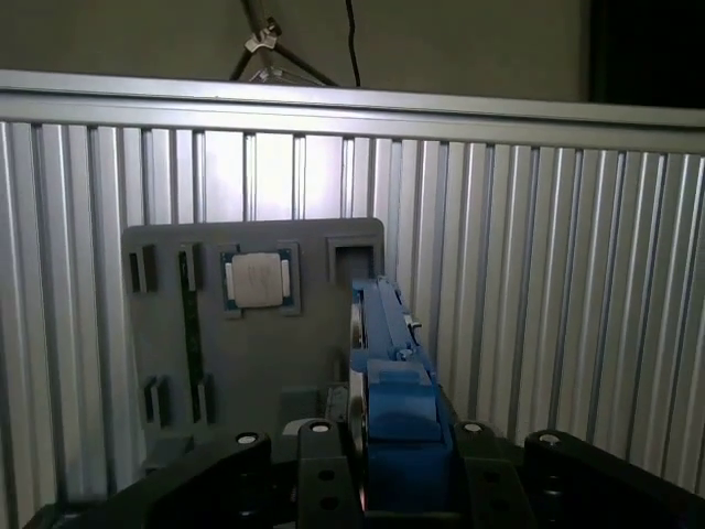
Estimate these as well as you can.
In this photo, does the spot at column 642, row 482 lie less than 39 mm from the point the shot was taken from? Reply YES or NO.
NO
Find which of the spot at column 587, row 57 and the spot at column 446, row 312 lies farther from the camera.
the spot at column 587, row 57
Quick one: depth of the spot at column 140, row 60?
about 1001 mm
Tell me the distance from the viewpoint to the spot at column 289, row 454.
about 107 mm
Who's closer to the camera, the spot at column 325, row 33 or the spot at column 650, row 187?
the spot at column 650, row 187
